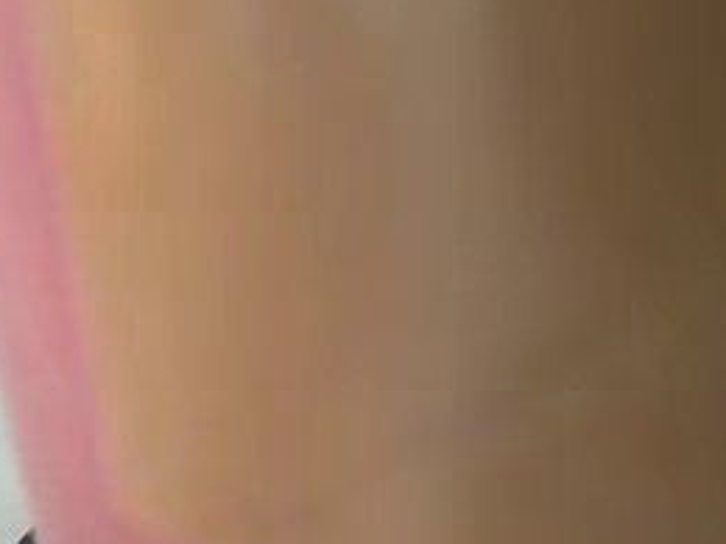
the spot at pixel (x=506, y=135) distance from viewpoint: 4.7 cm
sensor-to-spot at pixel (x=191, y=59) distance: 5.4 cm
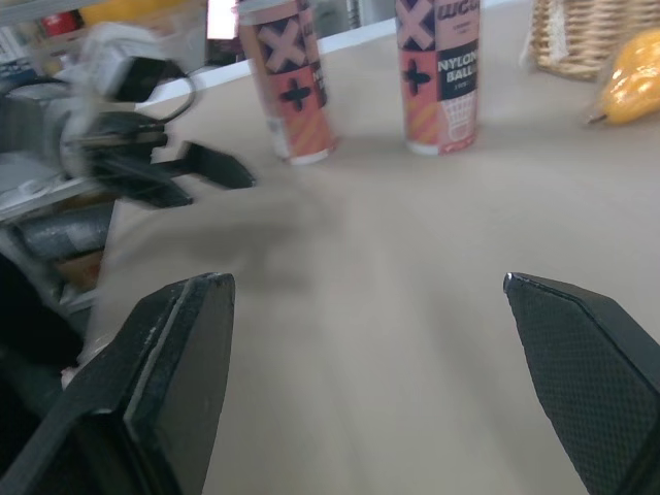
the spot at pixel (x=405, y=391) distance from viewpoint: 19.8 cm
sensor-to-spot at pixel (x=377, y=186) distance: 34.7 cm
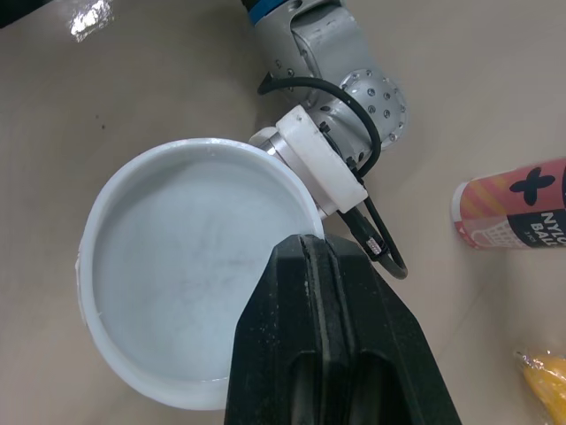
the spot at pixel (x=228, y=401) distance from viewpoint: 5.4 cm
sensor-to-spot at pixel (x=207, y=355) distance: 9.7 cm
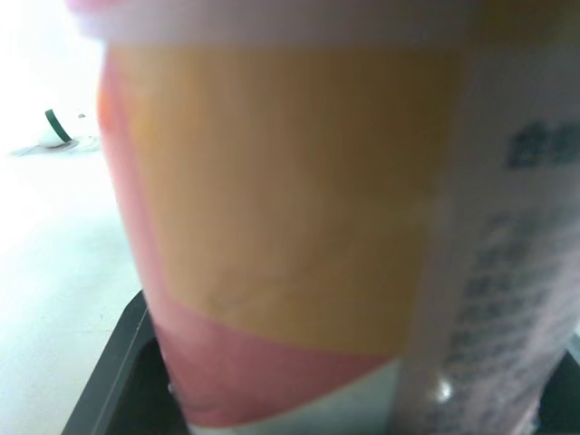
the spot at pixel (x=506, y=227) distance from viewpoint: 4.6 cm
sensor-to-spot at pixel (x=302, y=123) distance: 4.6 cm
